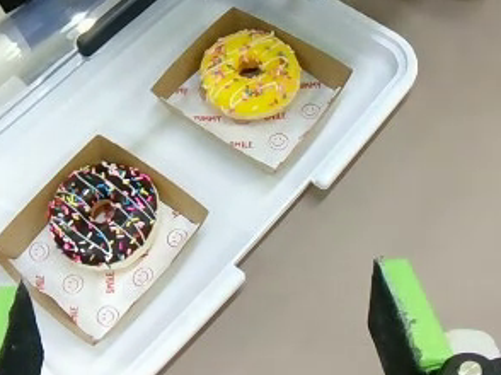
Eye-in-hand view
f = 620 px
Using only one horizontal arrow key, which one, right or left, walks a crosshair from the sprinkled donut at [103, 208] onto the yellow donut at [251, 72]?
Answer: right
If the picture were gradually cropped from its left side, which of the sprinkled donut at [103, 208] or the yellow donut at [251, 72] would survive longer?
Answer: the yellow donut
Turn the image a quarter turn anticlockwise: which of the sprinkled donut at [103, 208] or the yellow donut at [251, 72] is then nearer the left-hand edge?
Answer: the yellow donut
